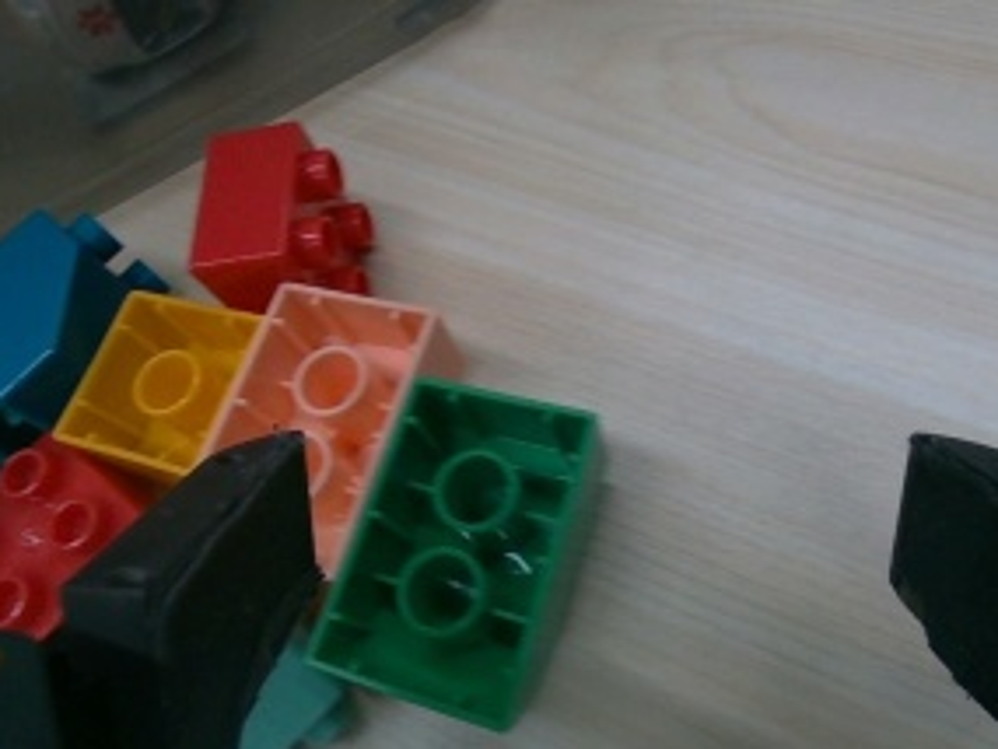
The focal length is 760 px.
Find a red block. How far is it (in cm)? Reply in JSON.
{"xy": [278, 229], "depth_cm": 13.5}
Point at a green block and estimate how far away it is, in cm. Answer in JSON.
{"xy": [439, 628], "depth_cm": 11.1}
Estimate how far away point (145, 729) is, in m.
0.061
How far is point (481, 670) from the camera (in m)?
0.114
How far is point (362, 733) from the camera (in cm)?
12.8
